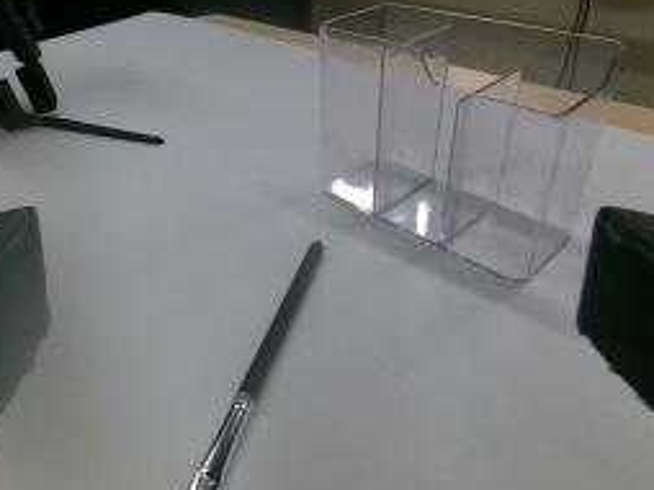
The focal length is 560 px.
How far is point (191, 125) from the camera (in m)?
0.434
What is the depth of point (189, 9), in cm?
122.4
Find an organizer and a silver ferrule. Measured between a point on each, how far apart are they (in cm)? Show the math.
Organizer: pixel (467, 96), depth ≈ 23.4 cm
Silver ferrule: pixel (227, 442), depth ≈ 19.2 cm
Offset across the image ≈ 15.9 cm
Depth offset = 23.4 - 19.2 = 4.2 cm
Total distance = √(offset across the image² + depth offset²) = √(15.9² + 4.2²) = 16.4 cm
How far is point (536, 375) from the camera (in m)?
0.212
